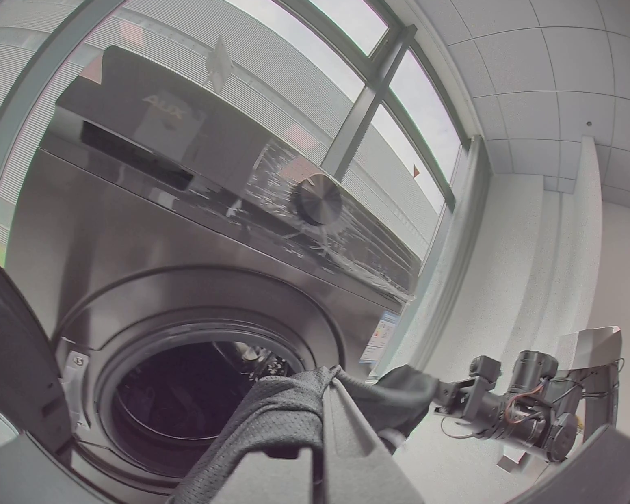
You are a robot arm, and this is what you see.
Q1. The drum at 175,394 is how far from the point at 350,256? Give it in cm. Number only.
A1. 44.5

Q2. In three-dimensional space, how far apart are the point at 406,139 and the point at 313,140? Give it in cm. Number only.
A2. 84.1

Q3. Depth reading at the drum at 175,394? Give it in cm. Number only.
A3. 32.8

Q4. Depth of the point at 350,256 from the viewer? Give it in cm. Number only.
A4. 28.2

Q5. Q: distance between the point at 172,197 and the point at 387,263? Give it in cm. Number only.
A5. 30.6

